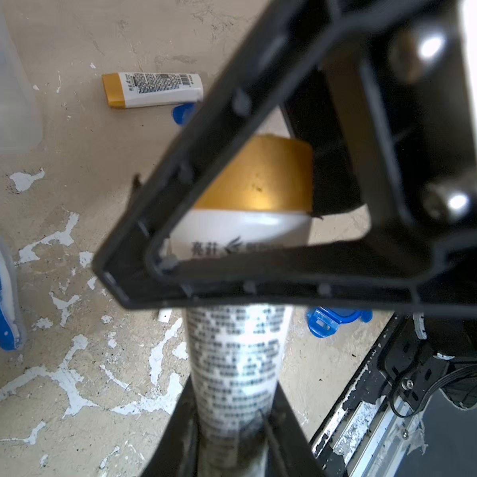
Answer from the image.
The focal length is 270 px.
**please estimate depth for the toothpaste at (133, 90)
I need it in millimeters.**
~314 millimeters.

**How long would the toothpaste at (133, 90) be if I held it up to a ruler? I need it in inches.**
~4.6 inches.

